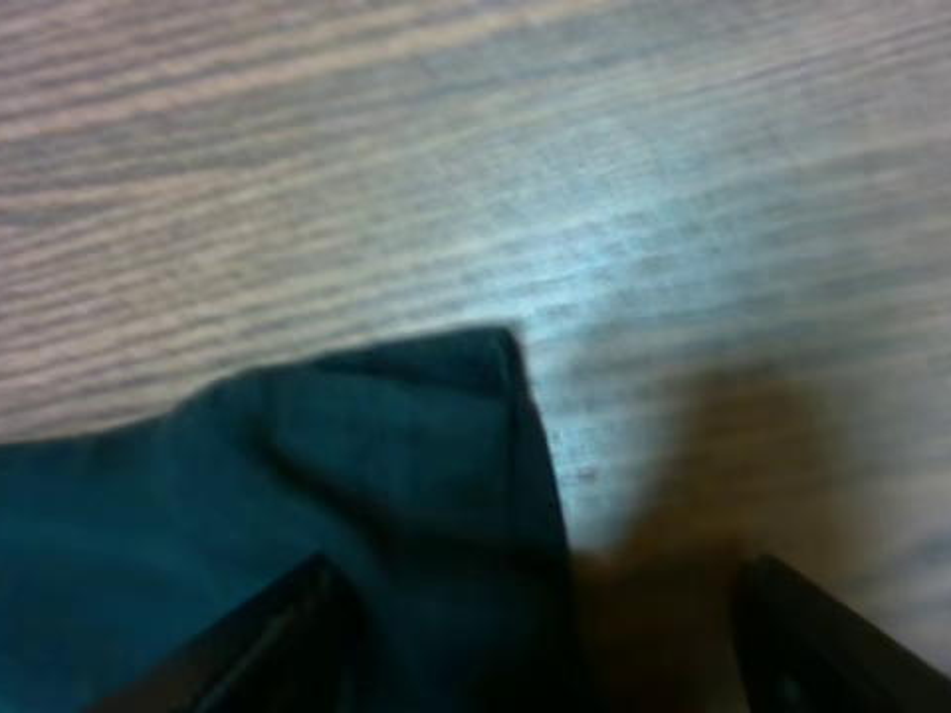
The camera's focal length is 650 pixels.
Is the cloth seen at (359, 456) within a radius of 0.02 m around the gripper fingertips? Nope.
